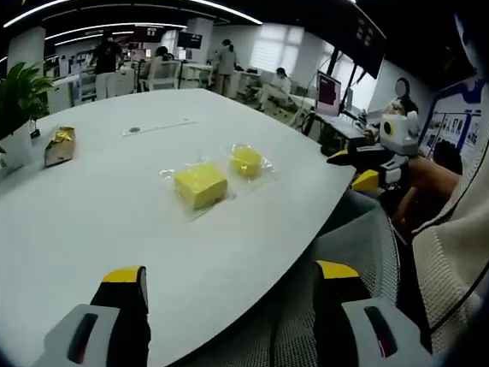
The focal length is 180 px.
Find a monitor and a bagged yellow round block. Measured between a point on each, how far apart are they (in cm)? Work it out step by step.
Monitor: at (327, 93), depth ~ 84.5 cm
Bagged yellow round block: at (246, 161), depth ~ 44.7 cm
Gap across the image ~ 70.2 cm
Depth gap = 84.5 - 44.7 = 39.8 cm
Straight-line distance = sqrt(gap across the image**2 + depth gap**2) = sqrt(70.2**2 + 39.8**2) = 80.7 cm
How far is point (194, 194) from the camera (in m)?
0.32
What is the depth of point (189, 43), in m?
2.87
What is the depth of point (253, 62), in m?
4.79
